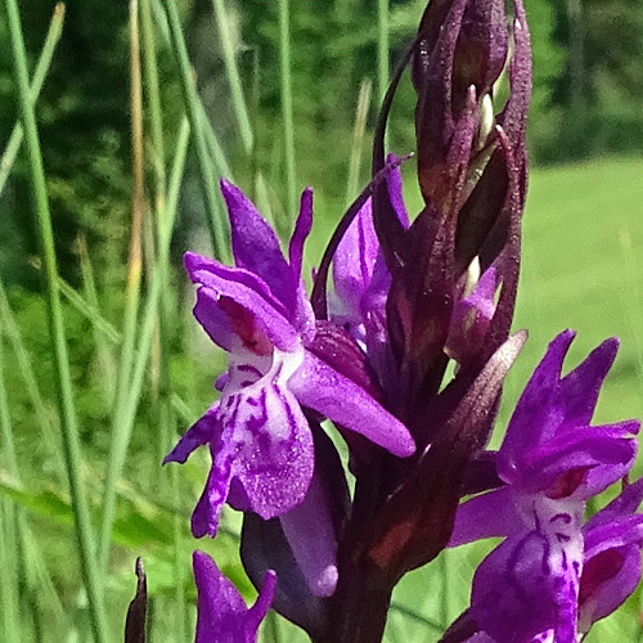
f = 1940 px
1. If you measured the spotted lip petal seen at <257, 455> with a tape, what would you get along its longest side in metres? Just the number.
0.010
